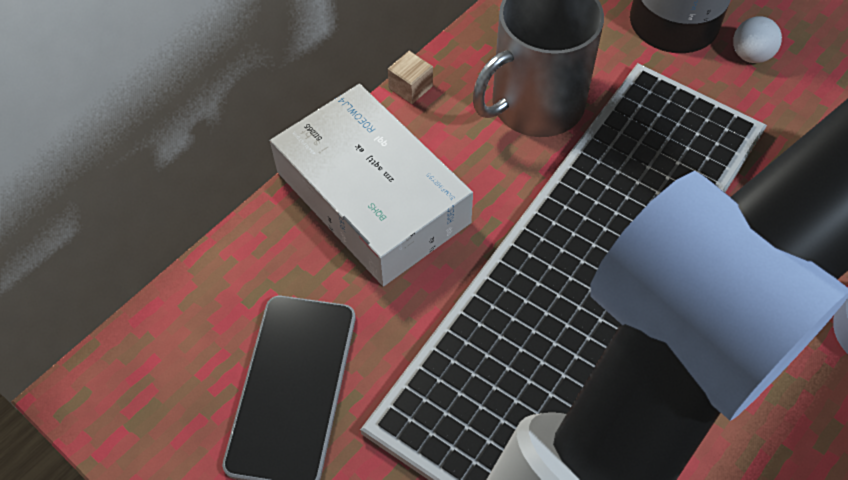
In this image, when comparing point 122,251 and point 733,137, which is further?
point 122,251

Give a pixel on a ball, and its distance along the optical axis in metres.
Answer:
(757, 39), 0.864 metres

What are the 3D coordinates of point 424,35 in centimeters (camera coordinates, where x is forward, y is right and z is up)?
(159.7, 0.1, 34.6)

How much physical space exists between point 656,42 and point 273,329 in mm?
456

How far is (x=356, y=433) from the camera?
2.332 ft

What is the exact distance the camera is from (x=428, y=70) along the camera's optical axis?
859mm

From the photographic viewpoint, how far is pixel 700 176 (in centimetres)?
29.4

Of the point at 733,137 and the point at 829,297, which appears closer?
the point at 829,297

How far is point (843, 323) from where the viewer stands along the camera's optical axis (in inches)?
28.76

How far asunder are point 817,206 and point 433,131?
0.597 metres

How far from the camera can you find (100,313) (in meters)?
1.334

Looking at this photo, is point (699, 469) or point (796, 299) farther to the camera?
point (699, 469)

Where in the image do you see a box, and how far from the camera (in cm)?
[372, 183], 77.1 cm

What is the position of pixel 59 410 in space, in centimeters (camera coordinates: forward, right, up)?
(72.2, -27.9, -13.1)

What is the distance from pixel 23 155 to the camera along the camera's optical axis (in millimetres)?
1045

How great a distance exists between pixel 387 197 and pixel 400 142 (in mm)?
56

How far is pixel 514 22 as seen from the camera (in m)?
0.833

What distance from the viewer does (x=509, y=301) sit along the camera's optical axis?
74.9cm

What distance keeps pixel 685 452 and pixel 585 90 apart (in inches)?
22.40
